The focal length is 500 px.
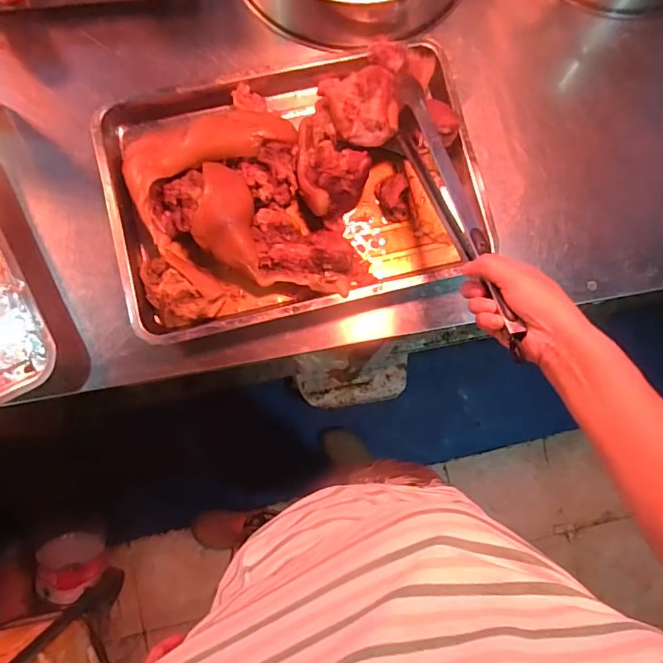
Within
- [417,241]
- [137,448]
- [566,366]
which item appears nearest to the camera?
[566,366]

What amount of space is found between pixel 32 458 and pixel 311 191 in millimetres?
1198

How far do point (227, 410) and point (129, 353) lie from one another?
2.609 feet

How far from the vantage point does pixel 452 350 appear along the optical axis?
1392 mm

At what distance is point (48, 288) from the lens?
648mm

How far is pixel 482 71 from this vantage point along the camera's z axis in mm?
719

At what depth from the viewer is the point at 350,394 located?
1.338m

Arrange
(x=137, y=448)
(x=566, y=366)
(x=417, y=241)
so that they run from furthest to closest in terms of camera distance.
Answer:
(x=137, y=448) → (x=417, y=241) → (x=566, y=366)

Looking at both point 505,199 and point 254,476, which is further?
point 254,476

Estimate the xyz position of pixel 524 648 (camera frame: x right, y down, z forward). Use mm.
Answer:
(85, 140, 220)

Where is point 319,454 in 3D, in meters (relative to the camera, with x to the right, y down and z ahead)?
(-0.036, 0.358, 1.452)

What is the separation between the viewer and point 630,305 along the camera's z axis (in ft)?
4.080

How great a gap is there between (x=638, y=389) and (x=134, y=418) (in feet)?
4.059

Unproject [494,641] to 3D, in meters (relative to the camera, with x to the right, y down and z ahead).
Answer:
(0.074, 0.140, 0.225)

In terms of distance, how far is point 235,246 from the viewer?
0.625 metres

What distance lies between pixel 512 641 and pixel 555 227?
24.06 inches

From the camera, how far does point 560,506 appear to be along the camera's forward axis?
56.33 inches

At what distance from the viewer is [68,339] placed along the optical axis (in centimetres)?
63.9

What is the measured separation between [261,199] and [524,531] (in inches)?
49.76

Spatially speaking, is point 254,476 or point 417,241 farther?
point 254,476

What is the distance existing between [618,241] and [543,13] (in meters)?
0.365

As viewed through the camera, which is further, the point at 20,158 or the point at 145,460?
the point at 145,460

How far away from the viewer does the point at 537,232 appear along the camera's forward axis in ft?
2.323
